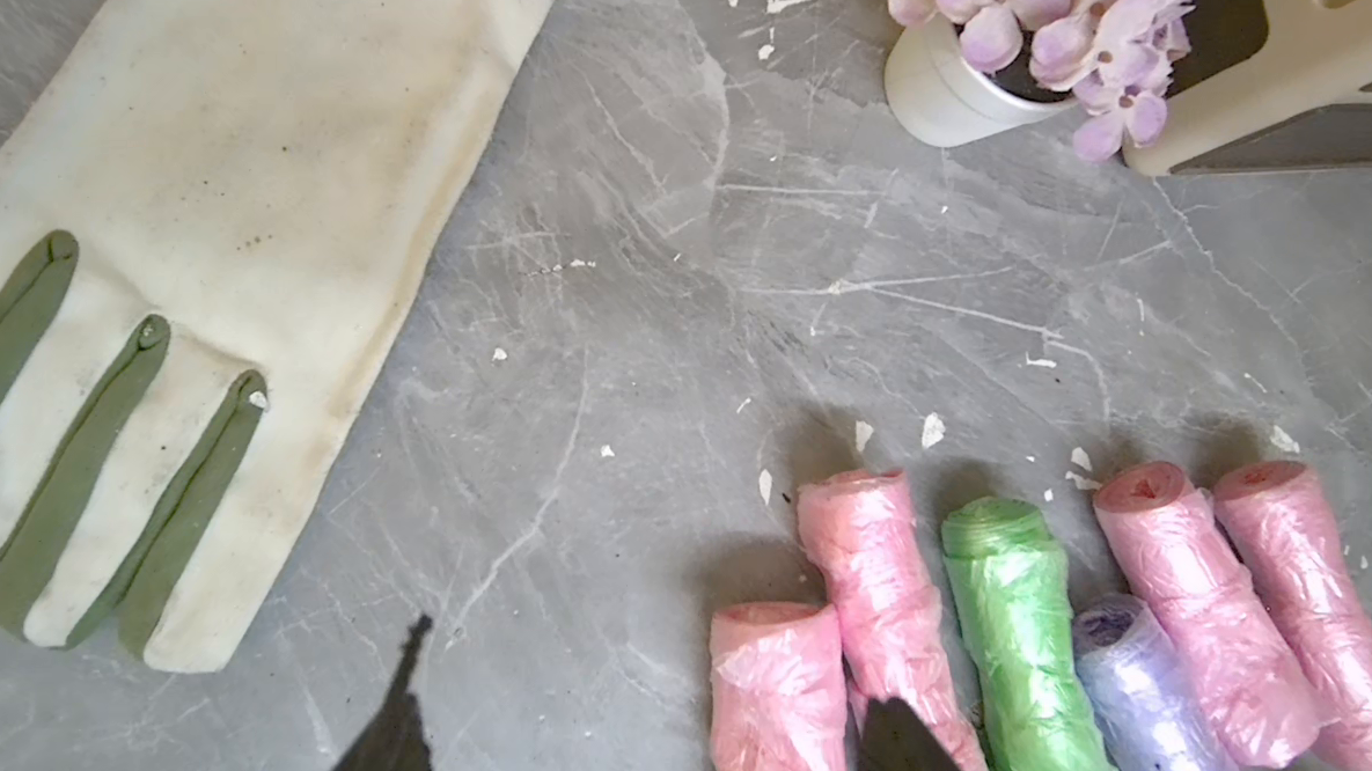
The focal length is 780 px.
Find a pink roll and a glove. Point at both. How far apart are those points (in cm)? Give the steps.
Pink roll: pixel (1271, 504), depth ≈ 29.0 cm
Glove: pixel (107, 373), depth ≈ 23.9 cm
Difference across the image ≈ 40.2 cm
Depth difference = 29.0 − 23.9 = 5.1 cm
Straight-line distance = √(difference across the image² + depth difference²) = √(40.2² + 5.1²) = 40.5 cm
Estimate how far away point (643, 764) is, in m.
0.26
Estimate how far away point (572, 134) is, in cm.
29.5
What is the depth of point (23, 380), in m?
0.23
